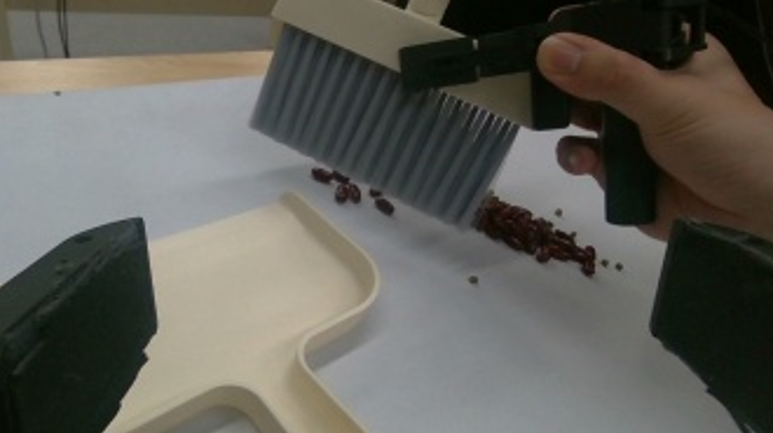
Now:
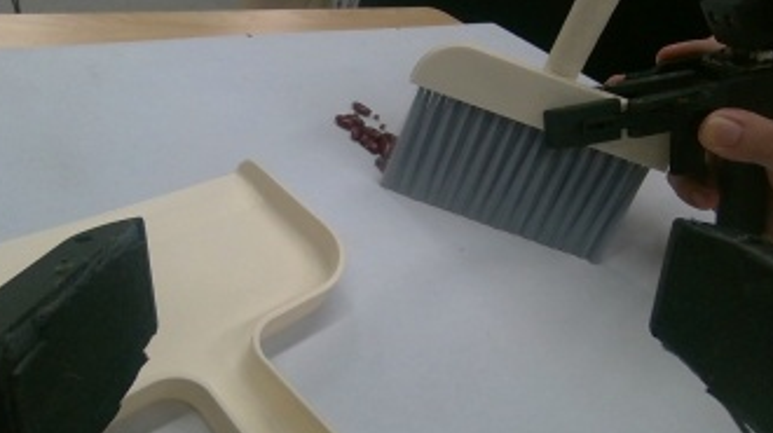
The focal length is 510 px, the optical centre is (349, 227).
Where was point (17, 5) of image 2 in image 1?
[67, 49]
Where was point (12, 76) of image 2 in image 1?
[78, 115]
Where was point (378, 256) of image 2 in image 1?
[410, 279]
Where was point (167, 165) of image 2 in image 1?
[215, 194]
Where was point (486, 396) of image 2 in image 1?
[514, 412]
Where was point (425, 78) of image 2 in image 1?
moved
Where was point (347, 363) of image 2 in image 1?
[383, 378]
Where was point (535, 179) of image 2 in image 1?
moved
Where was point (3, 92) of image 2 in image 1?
[70, 130]
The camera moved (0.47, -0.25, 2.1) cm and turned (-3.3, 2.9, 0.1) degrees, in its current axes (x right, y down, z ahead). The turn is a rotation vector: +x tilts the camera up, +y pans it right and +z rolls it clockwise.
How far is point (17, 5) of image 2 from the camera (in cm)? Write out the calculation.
In image 1: (67, 49)
Lens distortion: small
Corrected for the turn = (67, 49) rotated by (3.3, -2.9, -0.1) degrees = (25, 10)
Disparity in x = 25 - 17 = 8 px, too small to triangulate
Depth by eye: about 130.4 cm
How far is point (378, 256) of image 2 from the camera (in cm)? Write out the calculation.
In image 1: (410, 279)
Lens distortion: small
Corrected for the turn = (410, 279) rotated by (3.3, -2.9, -0.1) degrees = (384, 249)
Disparity in y = 249 - 256 = -7 px, too small to triangulate
Depth by eye: about 27.7 cm
